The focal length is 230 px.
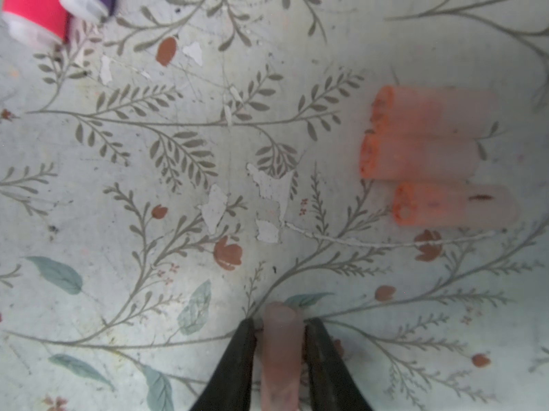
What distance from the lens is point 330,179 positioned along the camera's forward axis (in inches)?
3.60

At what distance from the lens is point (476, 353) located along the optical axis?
93mm

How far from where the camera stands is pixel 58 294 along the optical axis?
4.01 inches

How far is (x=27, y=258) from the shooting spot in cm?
10.1

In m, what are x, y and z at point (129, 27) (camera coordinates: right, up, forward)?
(-0.057, 0.066, 0.092)

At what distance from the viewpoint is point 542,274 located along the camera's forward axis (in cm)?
8.9

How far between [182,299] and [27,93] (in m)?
0.102

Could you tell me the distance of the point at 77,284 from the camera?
0.101 metres

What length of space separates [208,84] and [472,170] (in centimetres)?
10.1

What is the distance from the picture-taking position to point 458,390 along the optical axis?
0.309 ft

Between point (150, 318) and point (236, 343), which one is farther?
point (150, 318)

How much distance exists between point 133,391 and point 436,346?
0.424 feet

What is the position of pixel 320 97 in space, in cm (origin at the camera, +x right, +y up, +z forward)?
(1.8, 4.0, 8.9)

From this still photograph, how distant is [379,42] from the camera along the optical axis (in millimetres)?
87

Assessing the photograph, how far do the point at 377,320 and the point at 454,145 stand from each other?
69 mm

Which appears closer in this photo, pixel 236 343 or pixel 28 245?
pixel 236 343

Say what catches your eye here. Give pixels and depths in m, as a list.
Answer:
- pinkish pen cap (280,352): 0.091 m
